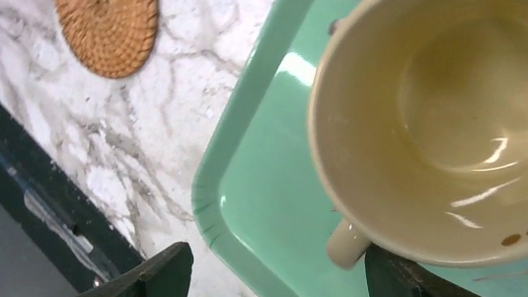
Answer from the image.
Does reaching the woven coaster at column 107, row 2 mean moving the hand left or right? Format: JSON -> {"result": "left"}
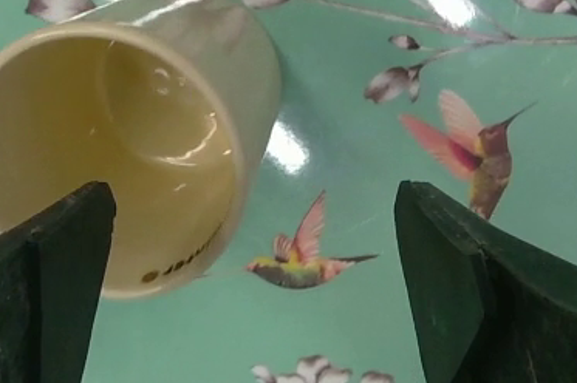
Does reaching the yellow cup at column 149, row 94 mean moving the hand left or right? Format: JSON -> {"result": "left"}
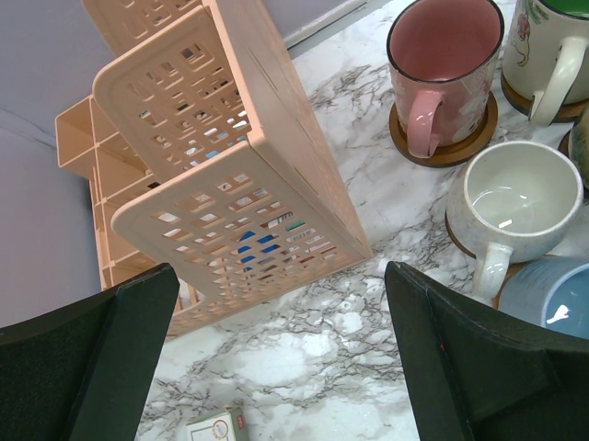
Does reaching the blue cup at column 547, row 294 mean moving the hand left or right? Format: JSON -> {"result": "right"}
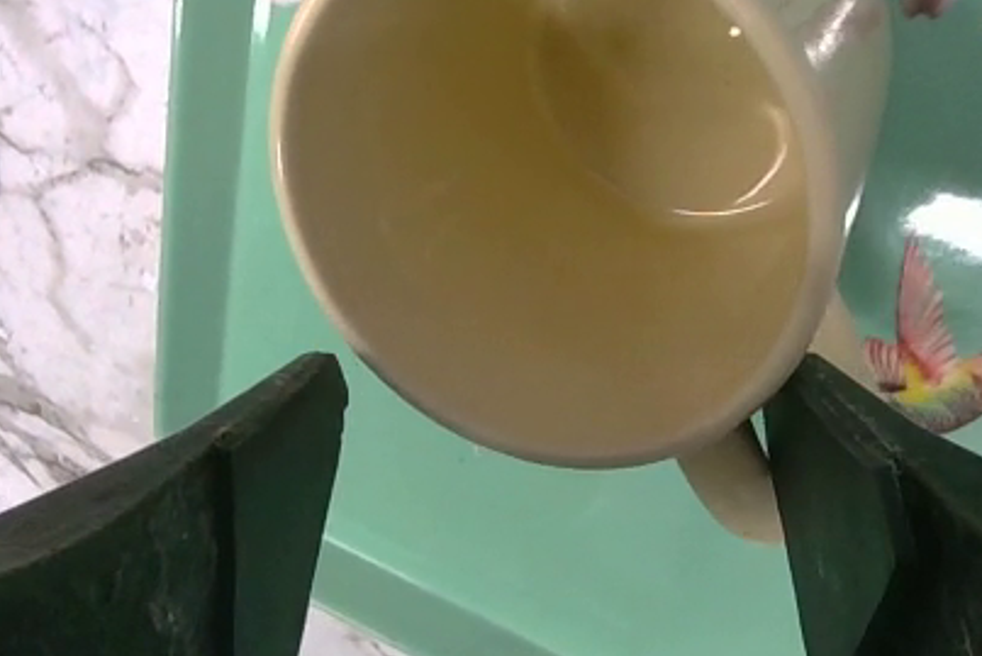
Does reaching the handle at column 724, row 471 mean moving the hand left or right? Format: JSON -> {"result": "right"}
